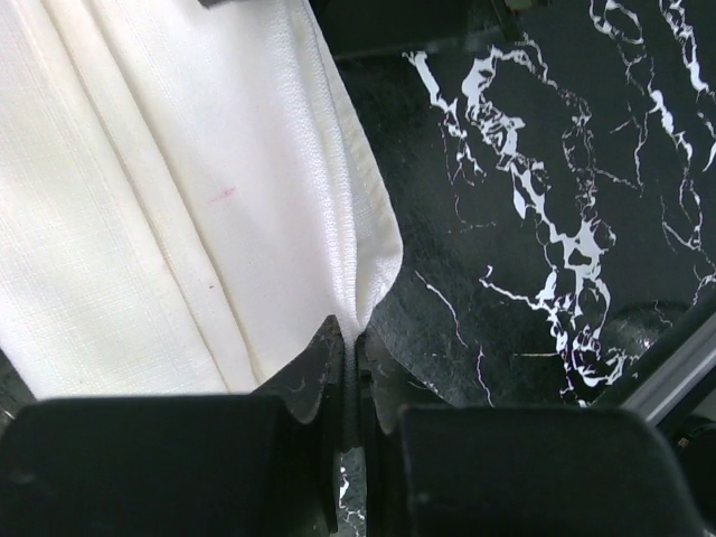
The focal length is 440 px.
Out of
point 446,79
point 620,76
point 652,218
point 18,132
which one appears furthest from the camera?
point 652,218

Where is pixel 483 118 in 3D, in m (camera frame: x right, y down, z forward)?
(0.064, -0.079, 0.223)

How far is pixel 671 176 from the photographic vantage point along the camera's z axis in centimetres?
27.1

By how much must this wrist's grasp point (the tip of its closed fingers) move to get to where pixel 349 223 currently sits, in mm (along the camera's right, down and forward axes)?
(-2, -39, 21)

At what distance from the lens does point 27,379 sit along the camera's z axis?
0.164 metres

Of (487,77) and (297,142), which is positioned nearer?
(297,142)

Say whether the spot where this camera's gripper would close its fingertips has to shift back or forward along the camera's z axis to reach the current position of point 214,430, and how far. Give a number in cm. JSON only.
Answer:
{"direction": "back", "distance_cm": 10.9}

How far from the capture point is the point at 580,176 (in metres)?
0.248

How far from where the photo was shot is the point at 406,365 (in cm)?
10.0

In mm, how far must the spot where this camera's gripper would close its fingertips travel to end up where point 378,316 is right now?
73

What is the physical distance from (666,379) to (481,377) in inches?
5.98

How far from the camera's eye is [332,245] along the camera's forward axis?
17.6cm

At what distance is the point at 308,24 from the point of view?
0.169m

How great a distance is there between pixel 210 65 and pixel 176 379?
0.412 ft

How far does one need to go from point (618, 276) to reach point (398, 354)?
0.220m

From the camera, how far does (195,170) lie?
0.173 m

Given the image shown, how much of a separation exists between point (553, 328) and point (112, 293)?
23.1 centimetres

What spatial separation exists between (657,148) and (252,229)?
9.74 inches

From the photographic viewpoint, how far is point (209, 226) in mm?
178

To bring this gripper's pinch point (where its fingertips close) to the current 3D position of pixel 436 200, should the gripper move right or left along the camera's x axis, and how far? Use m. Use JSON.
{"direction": "right", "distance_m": 0.041}

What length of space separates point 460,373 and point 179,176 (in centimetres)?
17.3

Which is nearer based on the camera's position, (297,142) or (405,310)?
(297,142)

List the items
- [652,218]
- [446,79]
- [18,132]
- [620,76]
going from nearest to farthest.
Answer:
[18,132] → [446,79] → [620,76] → [652,218]

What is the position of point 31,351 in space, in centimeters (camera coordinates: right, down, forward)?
(-12.2, 3.0, 16.1)

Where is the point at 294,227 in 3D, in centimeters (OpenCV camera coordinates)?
(-2.7, -1.9, 18.1)

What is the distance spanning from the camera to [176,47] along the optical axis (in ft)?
0.538
